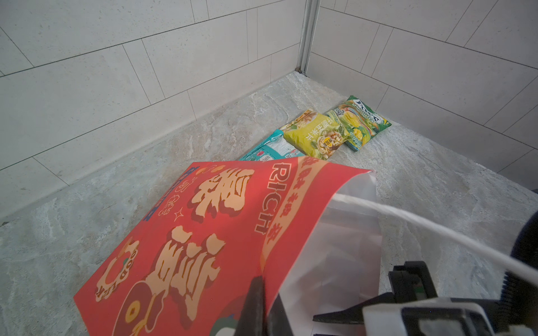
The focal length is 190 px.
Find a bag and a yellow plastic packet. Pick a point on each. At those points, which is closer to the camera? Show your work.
Bag: pixel (363, 123), depth ~ 51.3 cm
Yellow plastic packet: pixel (316, 133), depth ~ 46.3 cm
Compare the depths: 46.3 < 51.3
Closer: yellow plastic packet
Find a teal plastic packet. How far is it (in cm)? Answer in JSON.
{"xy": [275, 148], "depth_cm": 45.2}
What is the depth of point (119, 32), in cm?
34.5
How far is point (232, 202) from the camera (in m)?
0.16
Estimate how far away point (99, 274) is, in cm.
23.3
